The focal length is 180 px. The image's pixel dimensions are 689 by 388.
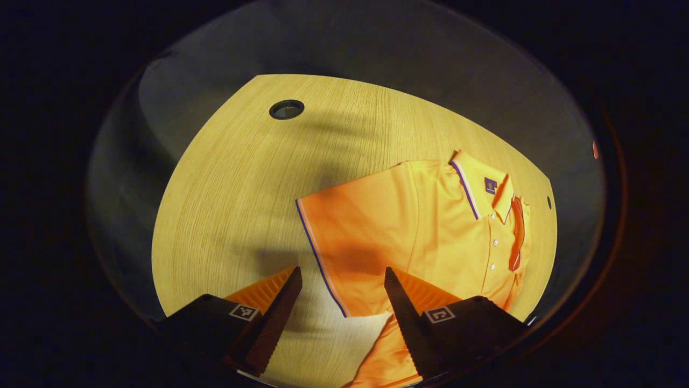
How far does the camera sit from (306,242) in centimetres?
17.9

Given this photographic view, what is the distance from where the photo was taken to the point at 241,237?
170 millimetres

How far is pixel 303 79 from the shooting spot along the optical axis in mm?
277

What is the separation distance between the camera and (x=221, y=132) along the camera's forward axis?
0.702 ft

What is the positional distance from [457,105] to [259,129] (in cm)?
41.3

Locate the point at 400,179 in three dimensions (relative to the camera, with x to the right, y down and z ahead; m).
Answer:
(0.074, -0.028, 0.218)

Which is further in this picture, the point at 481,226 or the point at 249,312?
the point at 481,226

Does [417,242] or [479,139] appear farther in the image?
[479,139]

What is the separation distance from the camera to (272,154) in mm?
211

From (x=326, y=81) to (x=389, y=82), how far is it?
132mm

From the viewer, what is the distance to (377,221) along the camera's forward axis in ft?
0.643

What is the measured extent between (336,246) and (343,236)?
0.014m

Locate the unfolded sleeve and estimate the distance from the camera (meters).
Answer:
[350, 242], 0.183 meters

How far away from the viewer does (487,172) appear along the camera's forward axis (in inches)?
9.64

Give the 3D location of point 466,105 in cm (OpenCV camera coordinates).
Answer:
(28.2, -23.9, 26.4)

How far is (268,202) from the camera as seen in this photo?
0.619ft

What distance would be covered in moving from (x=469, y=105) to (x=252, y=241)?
49.8 centimetres

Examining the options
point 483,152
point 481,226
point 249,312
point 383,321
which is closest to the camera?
point 249,312
